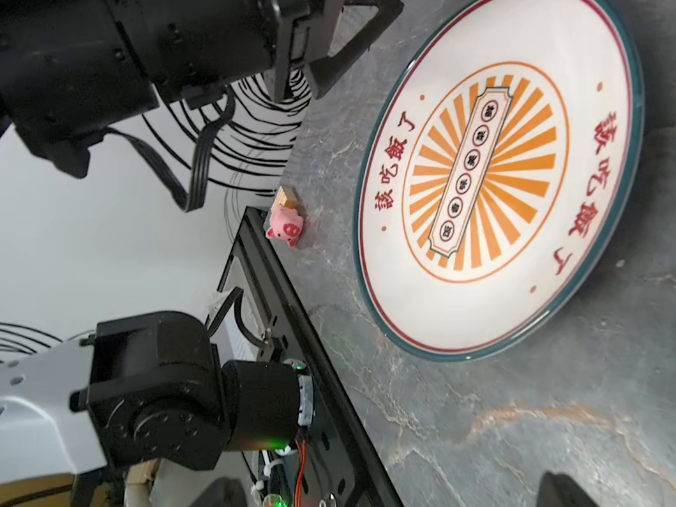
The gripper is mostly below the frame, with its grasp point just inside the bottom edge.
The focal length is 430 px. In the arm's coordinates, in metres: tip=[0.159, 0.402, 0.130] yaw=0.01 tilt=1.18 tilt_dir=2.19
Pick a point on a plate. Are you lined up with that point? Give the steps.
Plate: at (499, 167)
Spot straight below the gripper: (642, 472)
Gap right in the picture ~ -0.040 m
Gap up in the picture ~ 0.140 m
Picture right, in the arm's axes = (cos(yaw), sin(yaw)) = (cos(0.01), sin(0.01)) = (1.000, 0.010)
Picture up, in the arm's axes = (-sin(yaw), cos(yaw)) = (-0.010, 1.000)
Move = gap right * picture right + gap up * picture up = -0.040 * (1.000, 0.010) + 0.140 * (-0.010, 1.000) = (-0.041, 0.140) m
Goal = tip + move = (0.159, 0.402) + (-0.041, 0.140) = (0.118, 0.542) m
Length of the move = sqrt((-0.041)**2 + 0.140**2) = 0.146 m
Lined up (within 0.02 m)? 0.146 >= 0.02, so no
